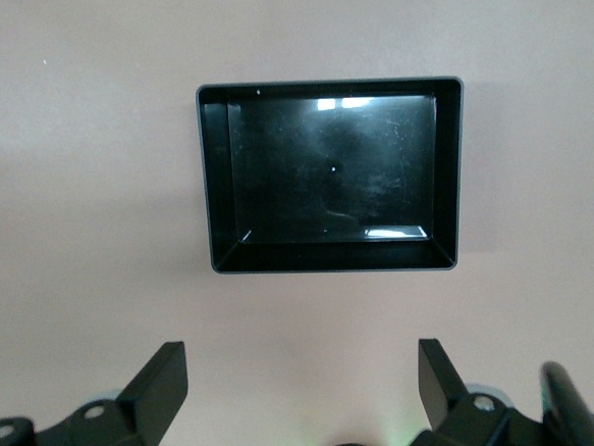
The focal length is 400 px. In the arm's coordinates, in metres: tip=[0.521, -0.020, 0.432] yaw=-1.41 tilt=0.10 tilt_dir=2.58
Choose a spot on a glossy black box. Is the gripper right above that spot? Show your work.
Glossy black box: pixel (331, 176)
Where the gripper would land: (337, 186)
Gap right in the image ≈ -0.009 m
Gap up in the image ≈ 0.017 m
Image right, in the arm's axes = (cos(yaw), sin(yaw)) = (cos(-1.41), sin(-1.41)) = (0.160, -0.987)
Image up, in the arm's axes = (-sin(yaw), cos(yaw)) = (0.987, 0.160)
Move = gap right · image right + gap up · image up = -0.009 · (0.160, -0.987) + 0.017 · (0.987, 0.160) = (0.015, 0.012) m
New position = tip + move = (0.521, -0.020) + (0.015, 0.012) = (0.536, -0.008) m
Length of the move = √(0.015² + 0.012²) = 0.019 m
Lined up (within 0.02 m)? 0.019 < 0.02, so yes
